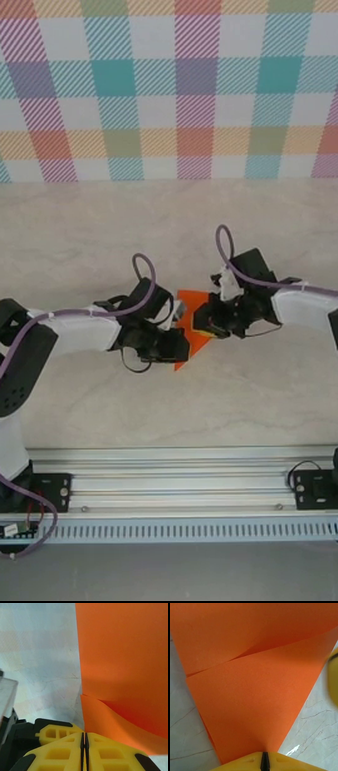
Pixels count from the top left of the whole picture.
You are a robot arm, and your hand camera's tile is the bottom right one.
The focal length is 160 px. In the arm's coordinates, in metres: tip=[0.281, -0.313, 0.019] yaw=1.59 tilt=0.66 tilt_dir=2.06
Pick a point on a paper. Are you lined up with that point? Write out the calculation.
Paper: at (254, 695)
Spot straight below the gripper: (262, 758)
Gap right in the picture ≈ -0.008 m
Gap up in the picture ≈ 0.039 m
Picture right, in the arm's axes = (cos(yaw), sin(yaw)) = (cos(1.59), sin(1.59)) = (-0.019, 1.000)
Picture up, in the arm's axes = (-sin(yaw), cos(yaw)) = (-1.000, -0.019)
Move = gap right · picture right + gap up · picture up = -0.008 · (-0.019, 1.000) + 0.039 · (-1.000, -0.019) = (-0.039, -0.009) m
Target = tip + move = (0.281, -0.313) + (-0.039, -0.009) = (0.242, -0.322) m
Length of the move = √((-0.039)² + (-0.009)²) = 0.040 m
Lined up (within 0.02 m)? 0.040 ≥ 0.02, so no
